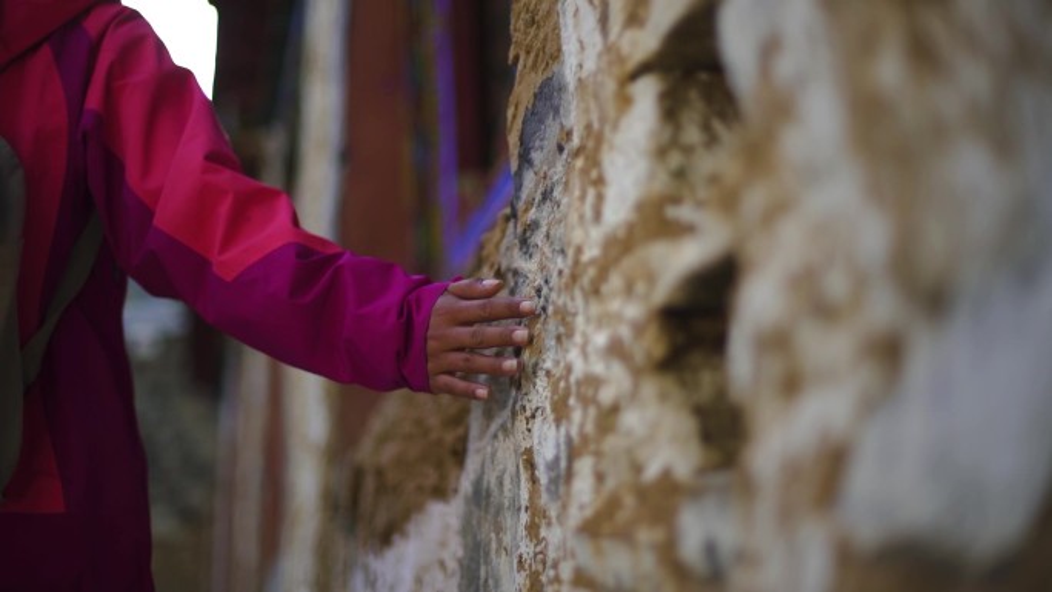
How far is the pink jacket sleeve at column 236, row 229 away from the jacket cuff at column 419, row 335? Roughly 0.22 metres.
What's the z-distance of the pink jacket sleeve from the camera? Roughly 1.74 metres.
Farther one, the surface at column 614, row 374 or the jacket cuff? The jacket cuff.
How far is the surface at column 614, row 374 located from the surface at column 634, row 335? Roughly 0.04 metres.
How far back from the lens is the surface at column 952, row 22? Roughly 1.17 metres.
